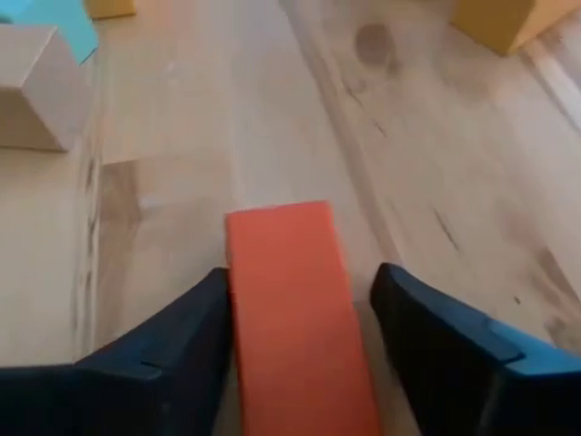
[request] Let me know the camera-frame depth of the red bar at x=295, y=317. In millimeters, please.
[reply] 79 mm.
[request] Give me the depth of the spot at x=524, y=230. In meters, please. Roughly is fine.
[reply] 0.10 m.
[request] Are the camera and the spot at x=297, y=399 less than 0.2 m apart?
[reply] Yes.
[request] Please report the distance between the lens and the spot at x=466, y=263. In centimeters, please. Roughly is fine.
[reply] 10 cm.
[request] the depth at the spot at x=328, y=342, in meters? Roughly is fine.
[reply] 0.08 m.
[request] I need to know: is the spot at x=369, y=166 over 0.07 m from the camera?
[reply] Yes.
